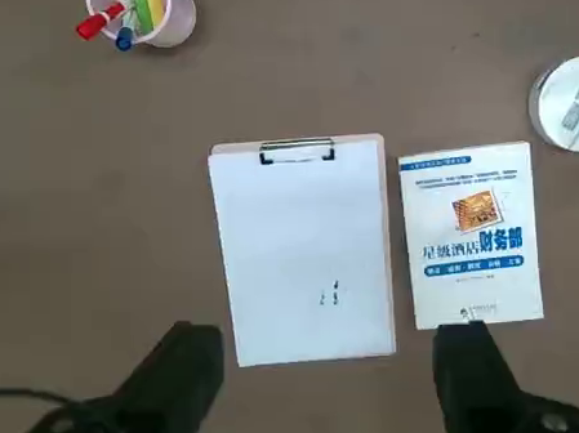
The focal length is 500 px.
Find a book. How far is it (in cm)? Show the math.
Location: (472, 235)
Edge pixels: (407, 242), (535, 230)
Apparent size = sqrt((535 - 407)**2 + (242 - 230)**2) = 129 px
True size ~ 16.9 cm
Distance from the camera = focal length * true size / apparent size = 500 * 16.9 / 129 = 65.5 cm
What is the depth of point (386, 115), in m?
0.64
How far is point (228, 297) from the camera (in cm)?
67.6
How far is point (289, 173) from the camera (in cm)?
64.2
